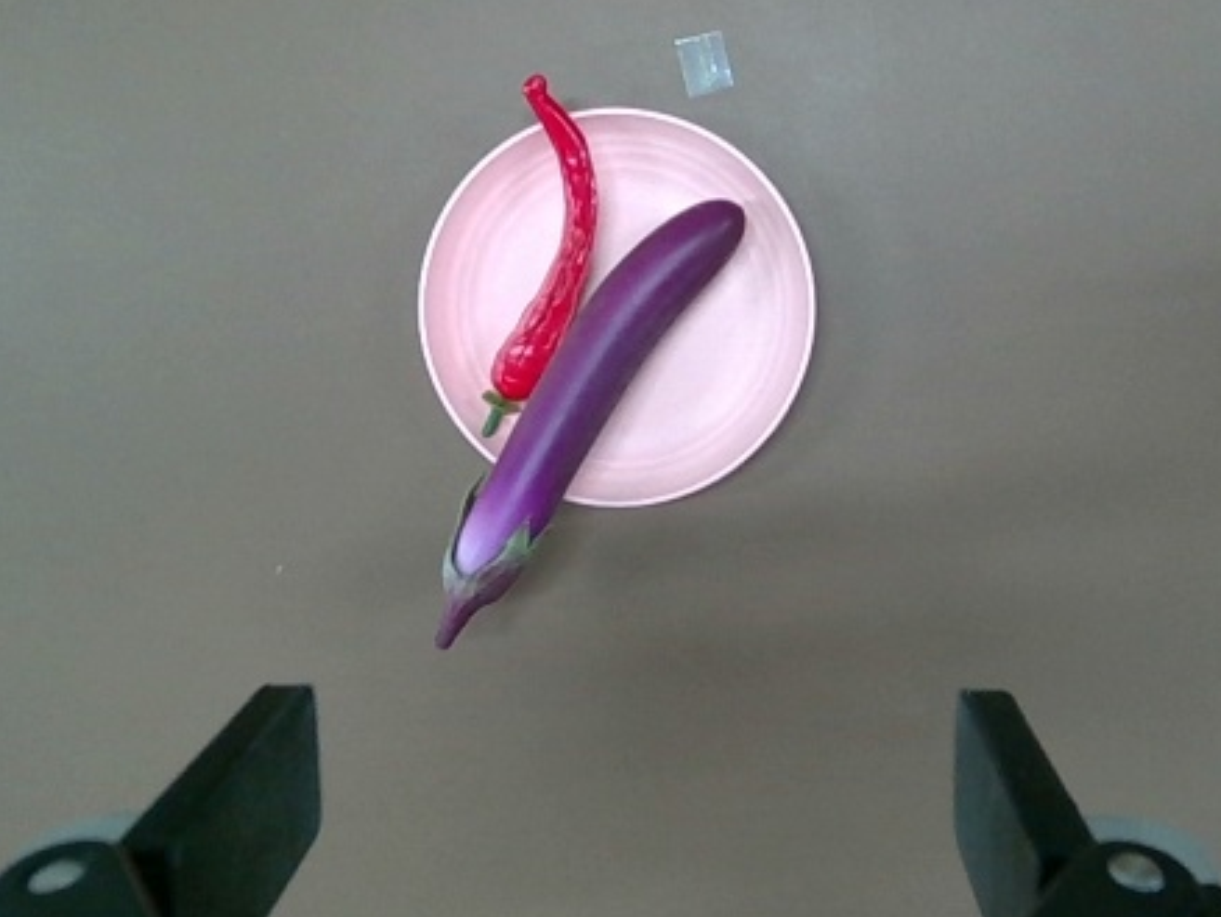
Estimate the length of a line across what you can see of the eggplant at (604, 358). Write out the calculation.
Real size ≈ 22.4 cm
Edges: (446, 597), (710, 200)
Apparent size = √((710 − 446)² + (597 − 200)²) = 477 px
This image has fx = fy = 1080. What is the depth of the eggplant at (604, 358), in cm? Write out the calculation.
Depth = focal length × real size / apparent size = 1080 × 22.4 / 477 = 50.7 cm
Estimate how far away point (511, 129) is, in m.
0.557
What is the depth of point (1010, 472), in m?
0.549
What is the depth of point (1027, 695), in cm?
55.2
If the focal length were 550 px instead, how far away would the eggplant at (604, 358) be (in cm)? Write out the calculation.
Depth = focal length × real size / apparent size = 550 × 22.4 / 477 = 25.8 cm
